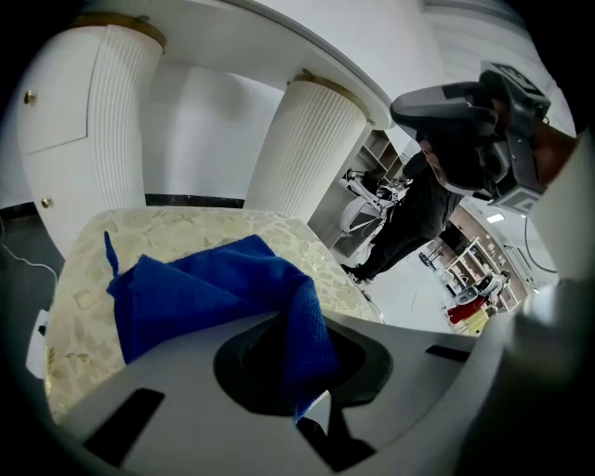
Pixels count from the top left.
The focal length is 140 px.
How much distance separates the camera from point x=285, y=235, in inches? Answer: The camera is 7.5in from point x=285, y=235.
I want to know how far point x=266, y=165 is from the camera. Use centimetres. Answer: I'd estimate 40.2cm.
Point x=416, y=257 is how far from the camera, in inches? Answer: 117.9in, roughly.
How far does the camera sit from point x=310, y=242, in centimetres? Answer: 20.6cm from the camera.
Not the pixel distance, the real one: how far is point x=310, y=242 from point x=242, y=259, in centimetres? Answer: That's roughly 11.2cm.
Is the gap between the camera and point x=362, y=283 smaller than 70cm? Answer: nope
